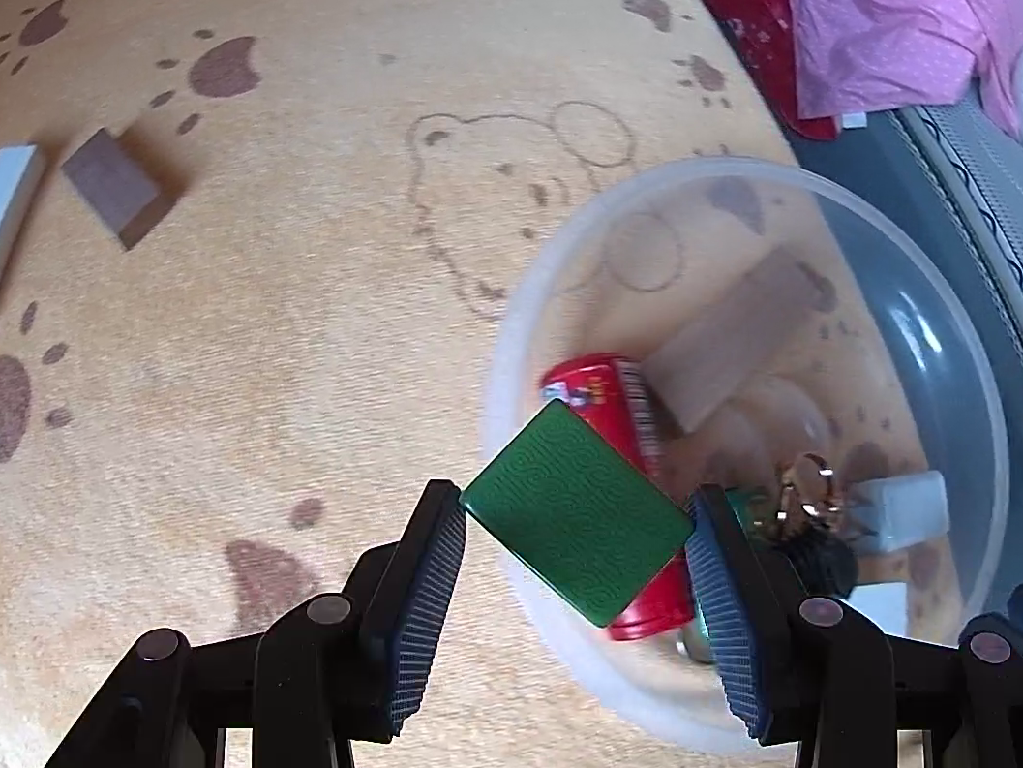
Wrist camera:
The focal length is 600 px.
how wide the green block at (561, 499) is?
Answer:
3.7 cm
In the actual world, the green block at (561, 499) is how far from the dark brown block at (121, 193)?
Answer:
21.4 cm
Of the green block at (561, 499) and the dark brown block at (121, 193), which one is farther from the camera?
Answer:
the dark brown block
